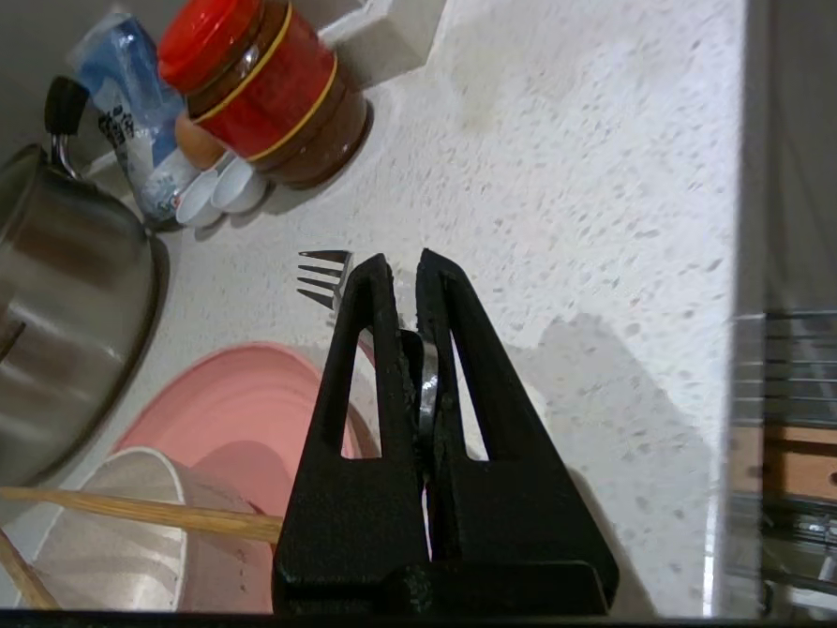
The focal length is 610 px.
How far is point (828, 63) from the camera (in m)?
0.36
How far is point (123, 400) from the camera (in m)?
0.45
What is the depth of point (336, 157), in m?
0.39
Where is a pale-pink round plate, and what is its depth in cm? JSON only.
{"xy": [224, 420], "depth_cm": 31.5}
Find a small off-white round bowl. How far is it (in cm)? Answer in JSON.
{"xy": [241, 188], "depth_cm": 43.5}
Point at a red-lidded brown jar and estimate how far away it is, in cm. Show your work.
Position in the image: (261, 81)
Opposite edges: (213, 135), (315, 33)
Apparent size = √((315 − 213)² + (135 − 33)²) = 144 px
Real size ≈ 8.4 cm
Depth = focal length × real size ÷ apparent size = 610 × 8.4 ÷ 144 = 35.6 cm
